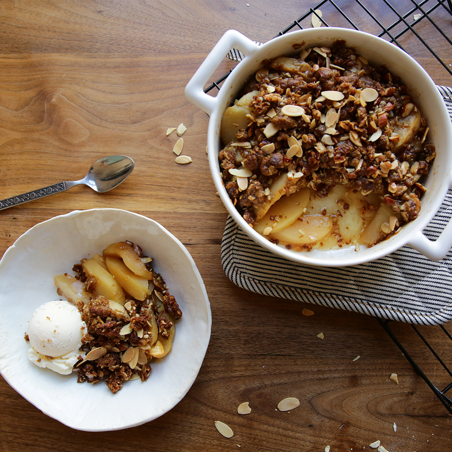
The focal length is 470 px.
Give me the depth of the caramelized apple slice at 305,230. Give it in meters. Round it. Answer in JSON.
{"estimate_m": 0.40}

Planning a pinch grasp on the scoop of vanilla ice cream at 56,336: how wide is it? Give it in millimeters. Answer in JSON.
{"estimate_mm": 50}

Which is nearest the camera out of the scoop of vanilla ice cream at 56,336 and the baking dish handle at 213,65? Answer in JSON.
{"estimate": "baking dish handle"}

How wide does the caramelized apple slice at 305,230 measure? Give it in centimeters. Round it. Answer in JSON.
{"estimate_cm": 2}

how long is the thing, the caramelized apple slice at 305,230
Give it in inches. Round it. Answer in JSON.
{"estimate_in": 2}

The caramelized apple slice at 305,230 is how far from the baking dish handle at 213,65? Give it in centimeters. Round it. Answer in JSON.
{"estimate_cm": 15}

